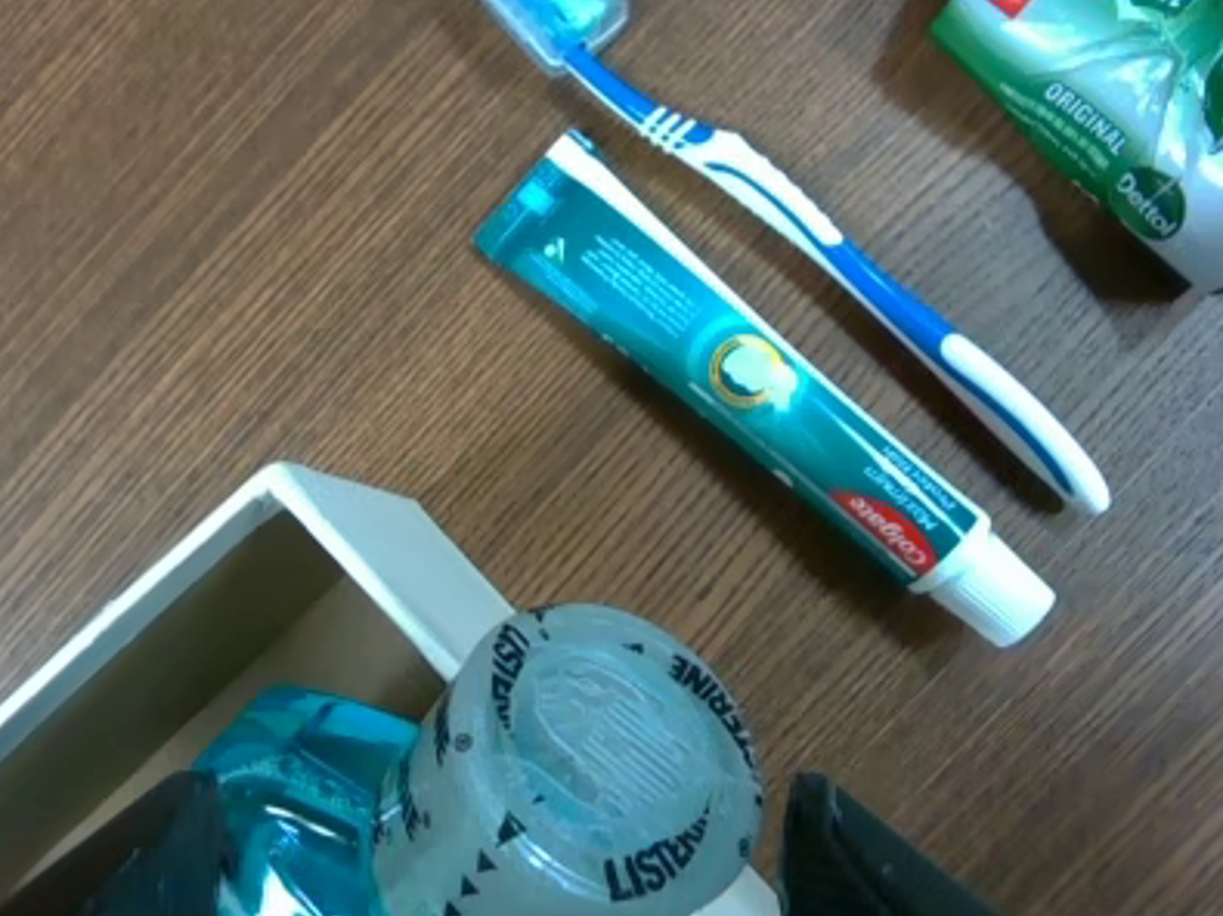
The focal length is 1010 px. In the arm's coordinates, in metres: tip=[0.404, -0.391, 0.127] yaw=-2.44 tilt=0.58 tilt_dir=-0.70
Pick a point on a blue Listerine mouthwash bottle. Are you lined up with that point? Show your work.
Blue Listerine mouthwash bottle: at (487, 849)
Spot straight below the gripper: (496, 821)
Offset right in the image ≈ 0.000 m
Offset up in the image ≈ 0.000 m
Image right, in the arm's axes = (cos(yaw), sin(yaw)) = (cos(-2.44), sin(-2.44)) = (-0.764, -0.645)
Image up, in the arm's axes = (-sin(yaw), cos(yaw)) = (0.645, -0.764)
Move = offset right * image right + offset up * image up = 0.000 * (-0.764, -0.645) + 0.000 * (0.645, -0.764) = (0.000, 0.000) m
Target = tip + move = (0.404, -0.391) + (0.000, 0.000) = (0.404, -0.391) m
Length of the move = sqrt(0.000^2 + 0.000^2) = 0.000 m
Lined up (within 0.02 m)? 0.000 < 0.02, so yes
